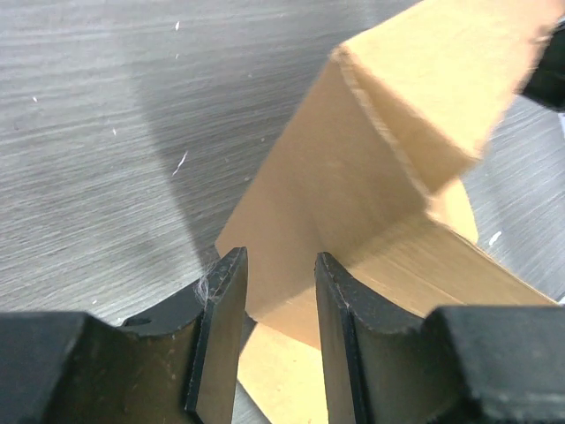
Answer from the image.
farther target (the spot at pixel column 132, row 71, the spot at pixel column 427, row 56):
the spot at pixel column 132, row 71
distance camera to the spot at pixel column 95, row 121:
11 inches
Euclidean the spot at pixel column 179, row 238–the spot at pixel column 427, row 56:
9 inches
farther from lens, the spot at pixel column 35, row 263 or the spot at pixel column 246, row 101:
the spot at pixel column 246, row 101
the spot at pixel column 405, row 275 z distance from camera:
6 inches
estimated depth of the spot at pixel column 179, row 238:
11 inches
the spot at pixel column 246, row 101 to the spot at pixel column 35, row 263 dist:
9 inches
